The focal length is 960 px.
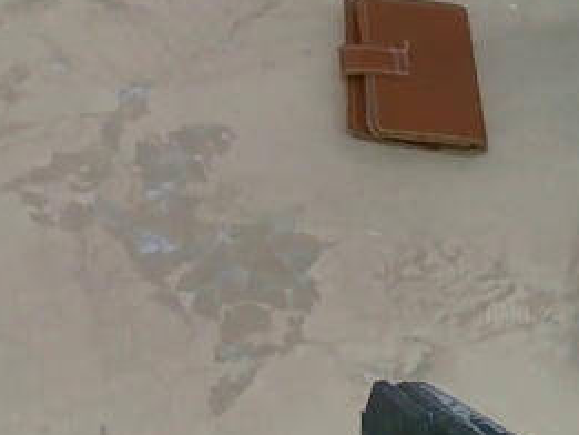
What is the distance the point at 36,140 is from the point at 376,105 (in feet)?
0.637

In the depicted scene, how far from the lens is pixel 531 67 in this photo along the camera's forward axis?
0.622 m

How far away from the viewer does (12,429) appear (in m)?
0.435

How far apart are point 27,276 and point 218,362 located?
10.7 centimetres

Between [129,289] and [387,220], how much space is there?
14.9 cm

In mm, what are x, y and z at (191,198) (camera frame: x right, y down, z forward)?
(-55, -10, 521)

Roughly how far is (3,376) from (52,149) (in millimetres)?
137

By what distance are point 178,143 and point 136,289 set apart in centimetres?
9.7

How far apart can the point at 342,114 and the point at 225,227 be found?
0.109 meters

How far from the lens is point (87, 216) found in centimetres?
50.3

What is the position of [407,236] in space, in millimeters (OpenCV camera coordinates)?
(61, 11, 538)

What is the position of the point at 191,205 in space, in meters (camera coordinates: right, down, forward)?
(-0.055, -0.007, 0.520)

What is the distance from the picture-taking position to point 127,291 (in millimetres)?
485

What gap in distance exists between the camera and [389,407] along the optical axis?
144 mm

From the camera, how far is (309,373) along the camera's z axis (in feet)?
1.582

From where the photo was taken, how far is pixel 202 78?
1.861ft

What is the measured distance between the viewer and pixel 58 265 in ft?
1.589

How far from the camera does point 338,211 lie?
0.537 meters
